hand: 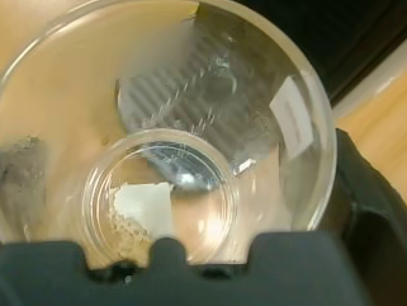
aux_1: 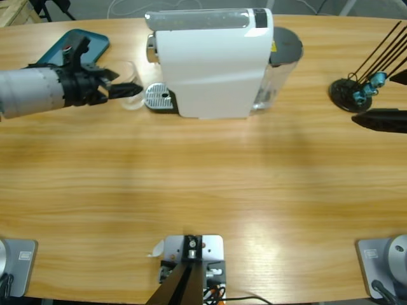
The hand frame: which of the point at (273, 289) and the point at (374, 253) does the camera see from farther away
Probably the point at (374, 253).
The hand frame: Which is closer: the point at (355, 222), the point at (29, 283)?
Closer: the point at (29, 283)
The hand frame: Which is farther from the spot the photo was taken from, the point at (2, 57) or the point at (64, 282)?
That would be the point at (2, 57).
